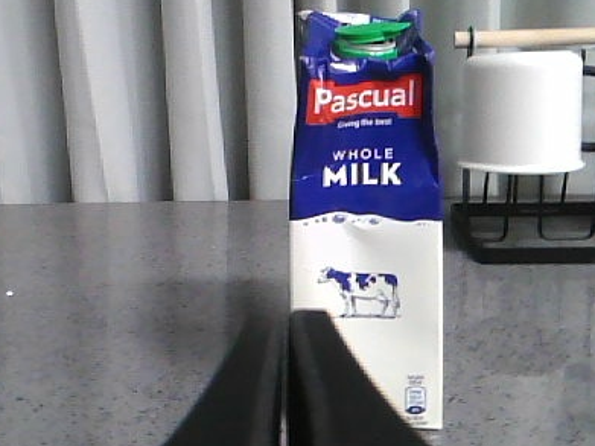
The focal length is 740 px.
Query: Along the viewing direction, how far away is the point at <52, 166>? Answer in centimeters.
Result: 81.3 cm
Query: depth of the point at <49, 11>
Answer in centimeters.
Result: 77.3 cm
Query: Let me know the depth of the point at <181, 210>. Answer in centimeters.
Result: 76.0 cm
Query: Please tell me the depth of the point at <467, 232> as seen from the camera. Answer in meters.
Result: 0.638 m
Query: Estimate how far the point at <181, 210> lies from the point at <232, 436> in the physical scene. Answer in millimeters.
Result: 689 mm
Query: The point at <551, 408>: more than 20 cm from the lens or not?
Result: yes
